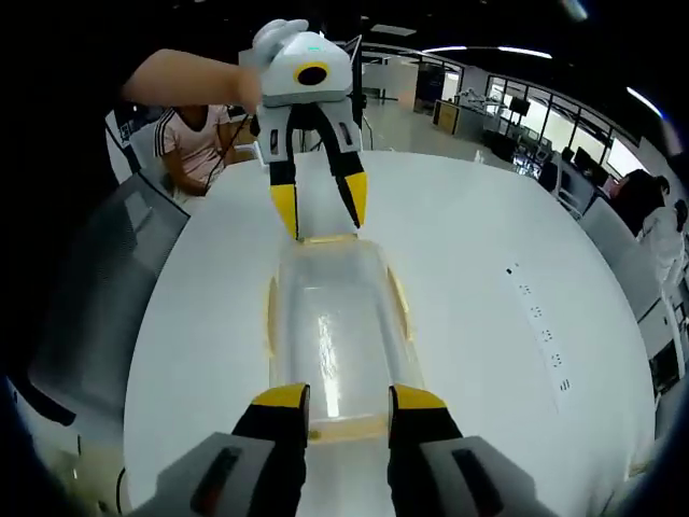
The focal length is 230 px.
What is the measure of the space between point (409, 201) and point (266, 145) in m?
0.322

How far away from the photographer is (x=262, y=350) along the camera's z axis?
0.741ft

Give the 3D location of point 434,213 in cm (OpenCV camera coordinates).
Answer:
(16.8, -11.8, 39.6)

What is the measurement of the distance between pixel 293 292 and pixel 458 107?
4.829 meters

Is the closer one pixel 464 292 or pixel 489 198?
pixel 464 292

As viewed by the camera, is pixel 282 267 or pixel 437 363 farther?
pixel 282 267

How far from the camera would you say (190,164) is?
0.760 m

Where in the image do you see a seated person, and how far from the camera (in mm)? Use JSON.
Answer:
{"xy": [200, 135], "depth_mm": 701}

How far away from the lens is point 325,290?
0.280 m

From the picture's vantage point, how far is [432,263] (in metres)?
0.312

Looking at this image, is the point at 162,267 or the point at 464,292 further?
the point at 162,267

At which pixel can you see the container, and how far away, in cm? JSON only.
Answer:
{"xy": [334, 329], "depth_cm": 24.7}

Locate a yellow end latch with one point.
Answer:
[346, 431]

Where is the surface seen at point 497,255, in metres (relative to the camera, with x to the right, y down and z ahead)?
(0.265, -0.036, 0.330)

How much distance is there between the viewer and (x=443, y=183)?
0.487 meters

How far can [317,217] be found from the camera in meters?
0.376

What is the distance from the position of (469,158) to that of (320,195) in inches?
134.86

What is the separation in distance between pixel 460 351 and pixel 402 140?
3.544m

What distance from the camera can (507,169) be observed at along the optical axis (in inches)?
107.64

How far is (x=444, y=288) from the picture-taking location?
0.284 metres
